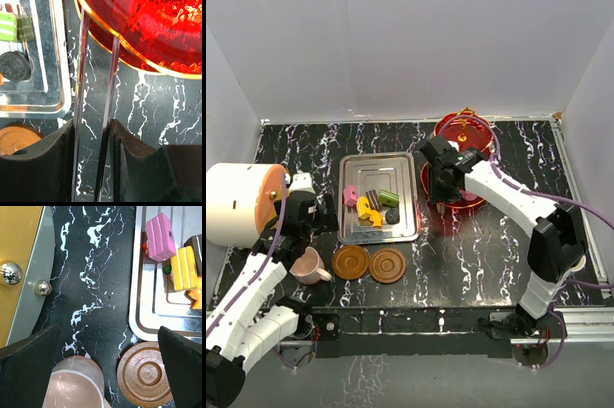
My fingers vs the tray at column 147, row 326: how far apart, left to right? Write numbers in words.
right: six centimetres
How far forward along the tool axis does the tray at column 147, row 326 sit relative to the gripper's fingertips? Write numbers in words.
eight centimetres
